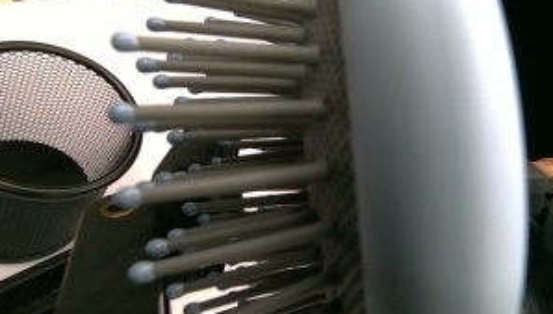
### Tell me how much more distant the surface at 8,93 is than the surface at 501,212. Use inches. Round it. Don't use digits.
Eight inches.

